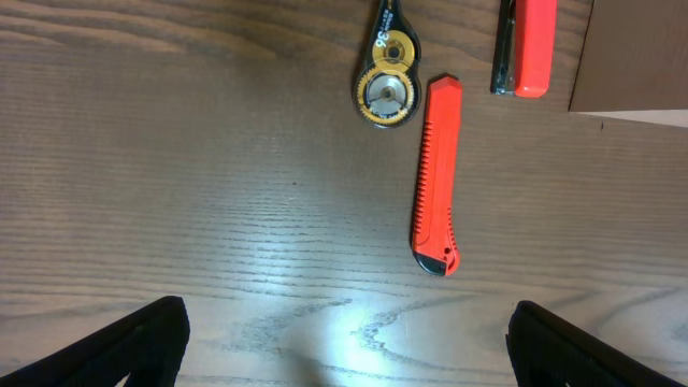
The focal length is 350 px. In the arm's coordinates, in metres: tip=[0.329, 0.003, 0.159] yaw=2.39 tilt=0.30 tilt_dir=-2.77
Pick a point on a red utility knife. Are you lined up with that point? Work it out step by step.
Red utility knife: at (433, 245)
Where the gripper would land: (315, 196)
Offset right in the picture ≈ 0.089 m
Offset up in the picture ≈ -0.036 m
Picture right, in the arm's axes = (cos(yaw), sin(yaw)) = (cos(2.39), sin(2.39)) = (-0.731, 0.683)
Picture up, in the arm's axes = (-sin(yaw), cos(yaw)) = (-0.683, -0.731)
Move = offset right * picture right + offset up * picture up = 0.089 * (-0.731, 0.683) + (-0.036) * (-0.683, -0.731) = (-0.040, 0.087) m
Target = tip + move = (0.329, 0.003) + (-0.040, 0.087) = (0.289, 0.090) m
Length of the move = sqrt((-0.040)^2 + 0.087^2) = 0.096 m
Lined up (within 0.02 m)? 0.096 >= 0.02, so no
